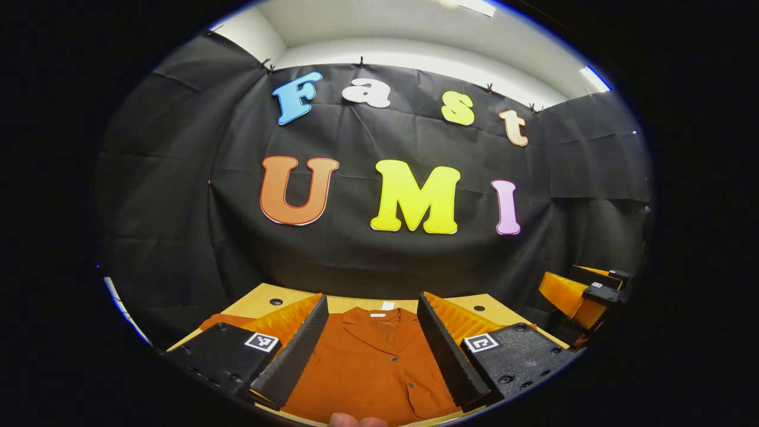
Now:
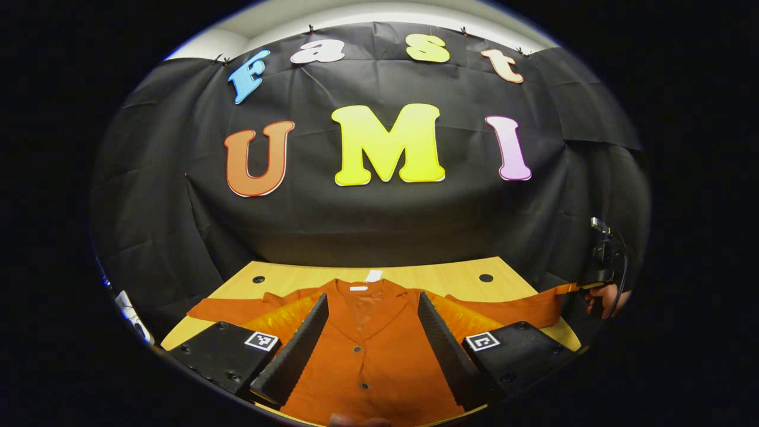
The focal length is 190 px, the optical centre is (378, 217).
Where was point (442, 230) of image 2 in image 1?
[447, 271]
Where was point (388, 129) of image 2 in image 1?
[420, 187]
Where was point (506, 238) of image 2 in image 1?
[494, 280]
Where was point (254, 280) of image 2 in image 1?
[271, 301]
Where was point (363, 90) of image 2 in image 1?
[404, 146]
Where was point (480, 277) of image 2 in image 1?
[474, 308]
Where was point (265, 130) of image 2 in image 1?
[310, 163]
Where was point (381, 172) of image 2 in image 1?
[409, 222]
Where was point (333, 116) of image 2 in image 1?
[377, 167]
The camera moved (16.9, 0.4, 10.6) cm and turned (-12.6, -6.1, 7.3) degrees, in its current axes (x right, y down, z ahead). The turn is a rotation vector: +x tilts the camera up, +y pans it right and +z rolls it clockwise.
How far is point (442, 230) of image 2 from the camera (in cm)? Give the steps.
In image 1: (447, 271)
Lens distortion: too large to triangulate
Depth ≈ 61.8 cm
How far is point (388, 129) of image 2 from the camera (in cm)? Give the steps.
In image 1: (420, 187)
Lens distortion: too large to triangulate
Depth ≈ 52.0 cm
